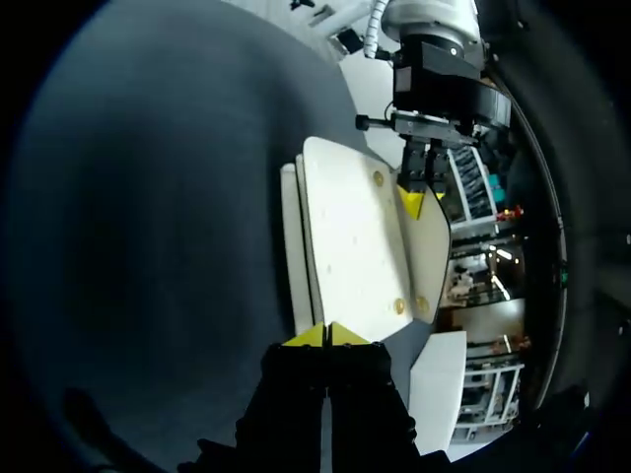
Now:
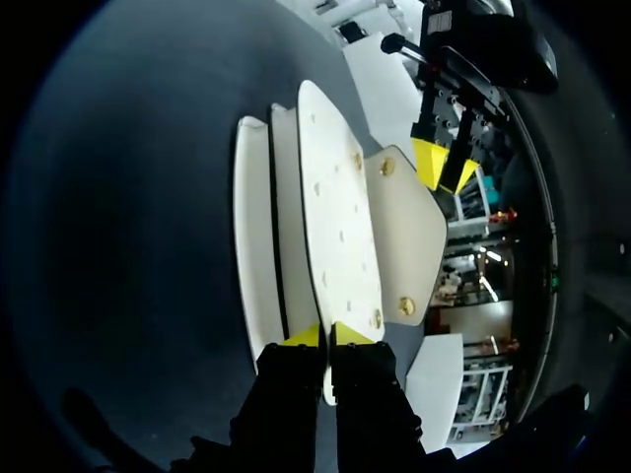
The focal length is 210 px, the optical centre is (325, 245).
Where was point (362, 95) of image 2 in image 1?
[359, 108]
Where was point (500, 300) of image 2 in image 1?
[512, 298]
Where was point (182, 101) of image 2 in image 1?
[200, 144]
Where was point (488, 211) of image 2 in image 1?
[495, 209]
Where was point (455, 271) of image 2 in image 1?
[466, 271]
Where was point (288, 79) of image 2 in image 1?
[286, 108]
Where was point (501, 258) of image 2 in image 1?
[511, 256]
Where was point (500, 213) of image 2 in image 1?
[507, 211]
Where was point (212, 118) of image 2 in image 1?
[225, 157]
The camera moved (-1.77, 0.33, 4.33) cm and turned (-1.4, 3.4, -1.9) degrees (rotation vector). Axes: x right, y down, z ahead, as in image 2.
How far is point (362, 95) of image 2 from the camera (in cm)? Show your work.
In image 1: (359, 108)
Lens distortion: too large to triangulate
Estimated depth: about 41.8 cm
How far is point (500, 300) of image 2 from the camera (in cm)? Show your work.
In image 1: (512, 298)
Lens distortion: too large to triangulate
Estimated depth: about 288.7 cm
